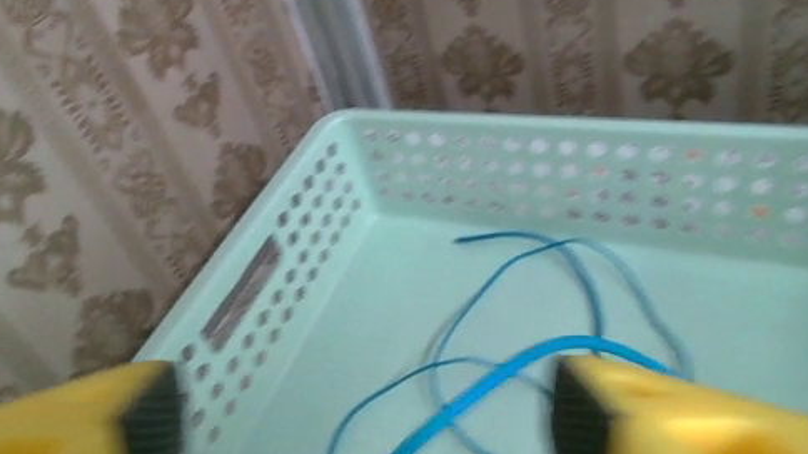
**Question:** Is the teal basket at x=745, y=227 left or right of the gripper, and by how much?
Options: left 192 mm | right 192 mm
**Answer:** right 192 mm

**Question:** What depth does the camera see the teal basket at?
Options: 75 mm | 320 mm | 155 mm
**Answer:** 320 mm

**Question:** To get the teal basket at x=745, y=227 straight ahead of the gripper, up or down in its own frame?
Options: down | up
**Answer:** down

